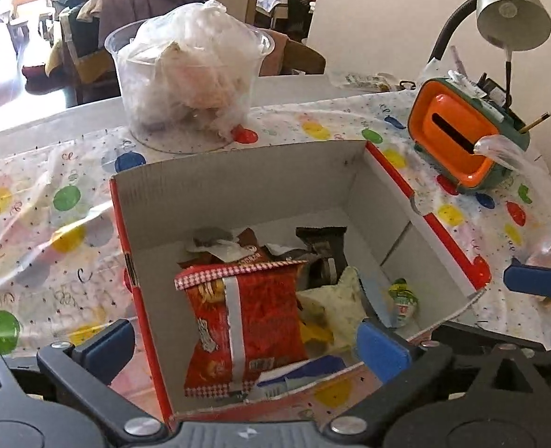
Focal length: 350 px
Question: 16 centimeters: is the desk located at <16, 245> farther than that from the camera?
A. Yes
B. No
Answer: A

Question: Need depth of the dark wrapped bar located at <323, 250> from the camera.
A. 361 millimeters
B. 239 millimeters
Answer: A

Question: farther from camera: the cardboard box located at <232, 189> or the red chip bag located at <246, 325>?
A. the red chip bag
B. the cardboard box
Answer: B

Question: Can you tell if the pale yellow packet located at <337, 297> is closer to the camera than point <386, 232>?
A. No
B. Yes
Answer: B

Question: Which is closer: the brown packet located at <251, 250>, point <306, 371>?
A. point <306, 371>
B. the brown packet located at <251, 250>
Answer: A

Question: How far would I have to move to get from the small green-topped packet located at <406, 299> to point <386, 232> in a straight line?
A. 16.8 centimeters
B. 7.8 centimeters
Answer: B

